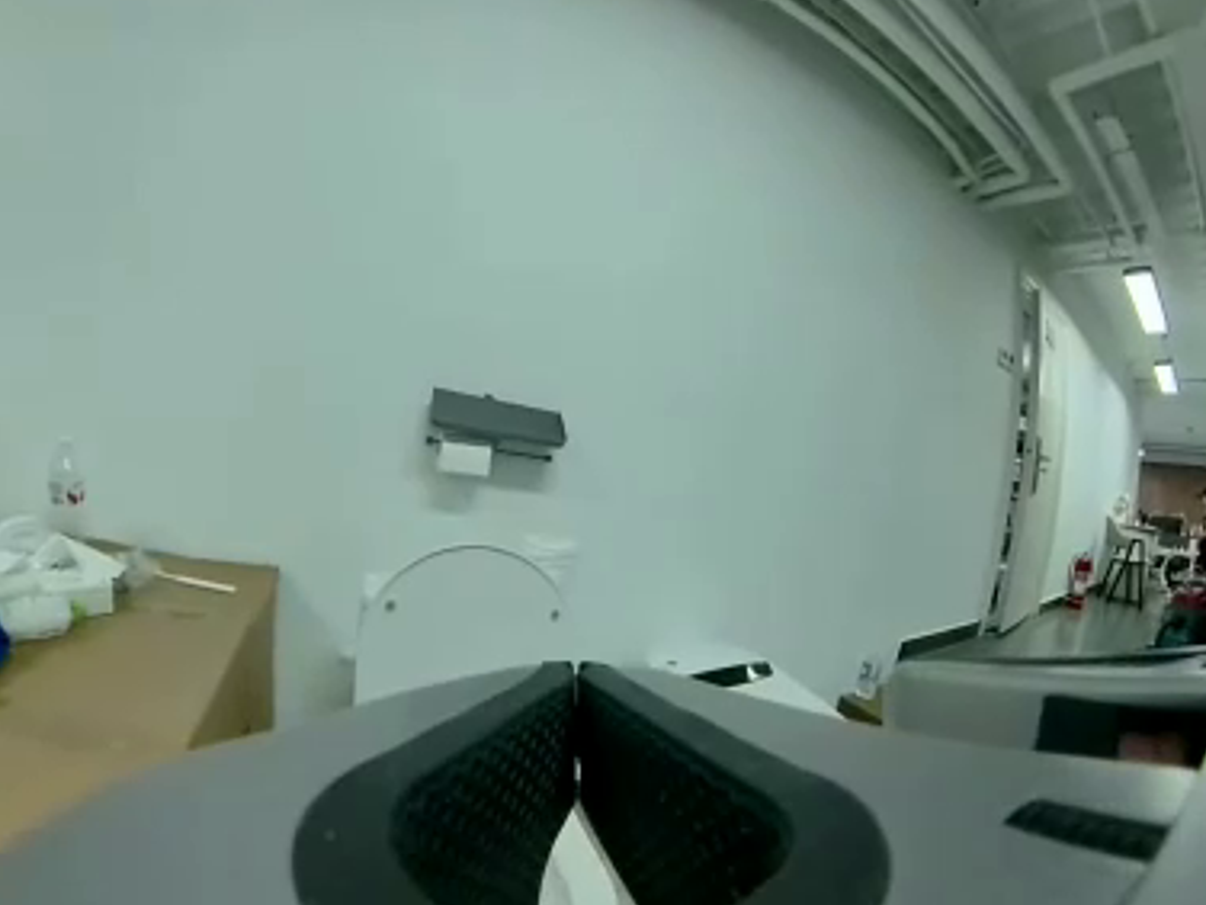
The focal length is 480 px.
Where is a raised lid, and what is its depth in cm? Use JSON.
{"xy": [469, 627], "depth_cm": 74.9}
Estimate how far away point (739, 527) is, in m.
1.314
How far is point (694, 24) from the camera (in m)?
1.224
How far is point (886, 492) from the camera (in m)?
1.585
